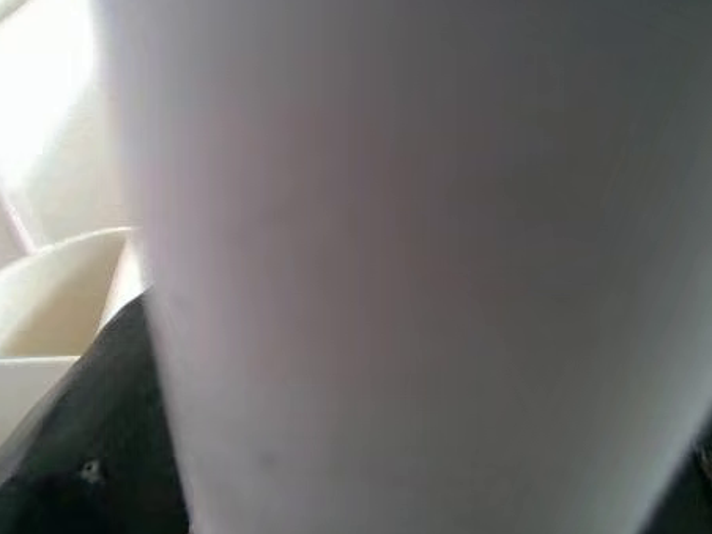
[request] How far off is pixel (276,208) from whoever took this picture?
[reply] 68 mm.
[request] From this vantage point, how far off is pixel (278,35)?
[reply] 71 mm from the camera.
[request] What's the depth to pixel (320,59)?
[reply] 67 mm or so.
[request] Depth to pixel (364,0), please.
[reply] Pixel (364,0) sits about 63 mm away.
